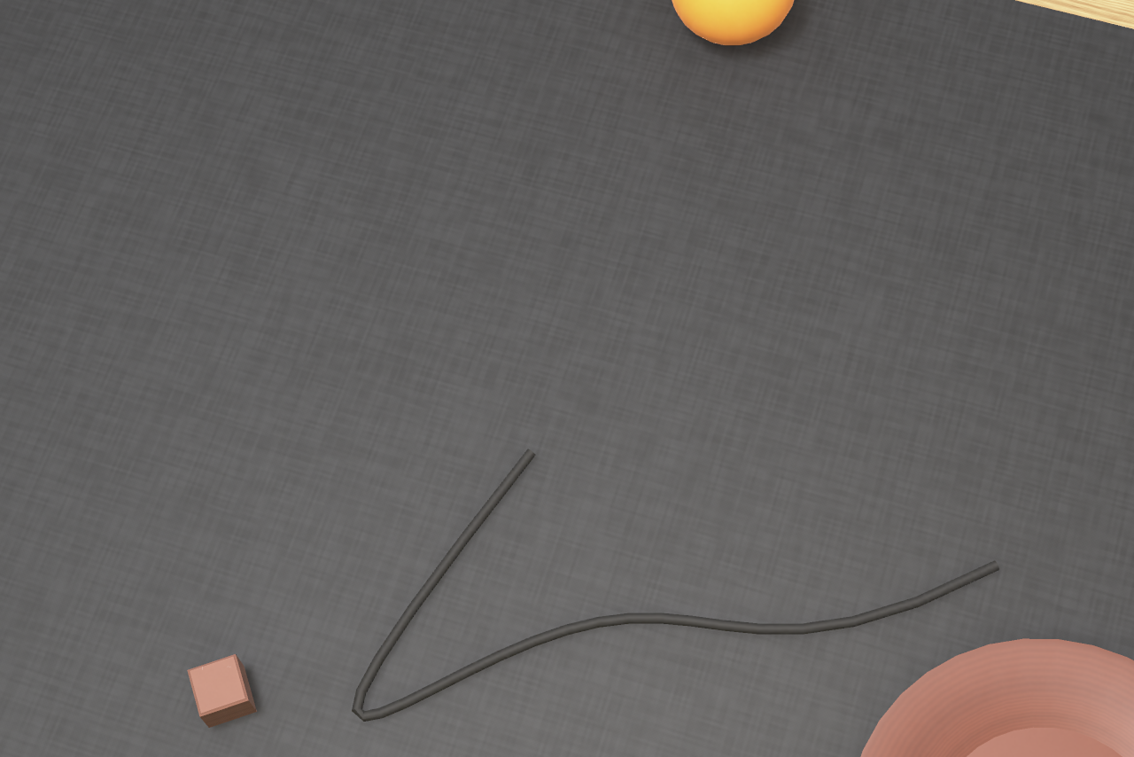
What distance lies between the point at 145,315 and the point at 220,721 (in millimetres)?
260

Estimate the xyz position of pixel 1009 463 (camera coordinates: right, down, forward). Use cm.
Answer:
(25.5, 4.9, 115.7)

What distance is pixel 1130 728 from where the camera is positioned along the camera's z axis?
1.08 metres

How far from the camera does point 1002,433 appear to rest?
3.819 ft

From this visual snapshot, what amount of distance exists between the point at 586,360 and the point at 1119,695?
35.7 cm

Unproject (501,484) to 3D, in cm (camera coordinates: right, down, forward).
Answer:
(-3.8, 6.1, 115.8)

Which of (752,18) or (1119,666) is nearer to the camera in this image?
(1119,666)

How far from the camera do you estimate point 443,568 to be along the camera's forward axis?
3.737 feet

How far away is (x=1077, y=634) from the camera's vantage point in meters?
1.11

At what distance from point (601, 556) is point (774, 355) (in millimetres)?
162

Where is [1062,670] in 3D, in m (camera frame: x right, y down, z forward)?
(0.271, 0.159, 1.094)

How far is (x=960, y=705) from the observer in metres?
1.09

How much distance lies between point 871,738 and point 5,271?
59.1cm

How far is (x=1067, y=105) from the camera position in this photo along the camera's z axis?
125.0 centimetres

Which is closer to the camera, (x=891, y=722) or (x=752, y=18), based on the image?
(x=891, y=722)

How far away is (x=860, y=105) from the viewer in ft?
4.12

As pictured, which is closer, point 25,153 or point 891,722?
point 891,722

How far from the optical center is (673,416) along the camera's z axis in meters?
1.18

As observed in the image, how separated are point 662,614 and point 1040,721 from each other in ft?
0.70

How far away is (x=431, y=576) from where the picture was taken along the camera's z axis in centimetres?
113.7

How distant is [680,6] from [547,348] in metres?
0.23
